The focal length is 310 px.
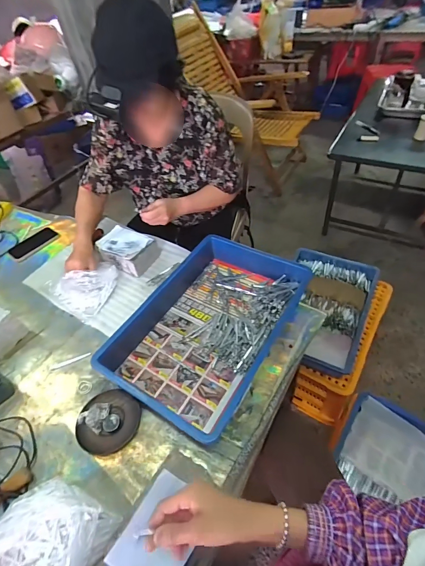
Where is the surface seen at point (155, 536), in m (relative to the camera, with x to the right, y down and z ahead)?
(-0.062, 0.279, 0.338)

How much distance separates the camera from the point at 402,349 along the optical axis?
109.4cm

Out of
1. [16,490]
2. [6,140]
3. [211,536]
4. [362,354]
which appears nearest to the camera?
[211,536]

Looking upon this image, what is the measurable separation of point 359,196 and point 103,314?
4.210 ft

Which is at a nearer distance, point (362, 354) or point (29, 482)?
point (29, 482)

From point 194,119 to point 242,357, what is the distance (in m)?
0.607

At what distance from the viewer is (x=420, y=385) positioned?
102.6cm

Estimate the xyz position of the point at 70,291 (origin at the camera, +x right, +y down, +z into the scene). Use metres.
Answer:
(-0.353, 0.021, 0.778)

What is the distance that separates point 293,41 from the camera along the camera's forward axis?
6.137ft

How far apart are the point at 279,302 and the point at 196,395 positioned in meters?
0.263

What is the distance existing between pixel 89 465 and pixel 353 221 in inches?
56.77

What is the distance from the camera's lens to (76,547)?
0.418 metres

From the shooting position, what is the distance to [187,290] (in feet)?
2.514

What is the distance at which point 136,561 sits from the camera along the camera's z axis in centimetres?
41.6

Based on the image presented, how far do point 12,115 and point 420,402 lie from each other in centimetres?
187.9

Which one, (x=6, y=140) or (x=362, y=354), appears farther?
(x=6, y=140)

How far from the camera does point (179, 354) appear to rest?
0.657m

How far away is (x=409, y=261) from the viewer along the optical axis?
4.356ft

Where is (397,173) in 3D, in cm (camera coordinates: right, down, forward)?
(96.2, -57.3, 158.9)

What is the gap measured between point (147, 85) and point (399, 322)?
1156 millimetres

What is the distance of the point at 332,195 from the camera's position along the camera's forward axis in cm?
137.8

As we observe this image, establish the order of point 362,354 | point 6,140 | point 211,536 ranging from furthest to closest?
point 6,140
point 362,354
point 211,536

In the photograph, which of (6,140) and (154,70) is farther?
(6,140)
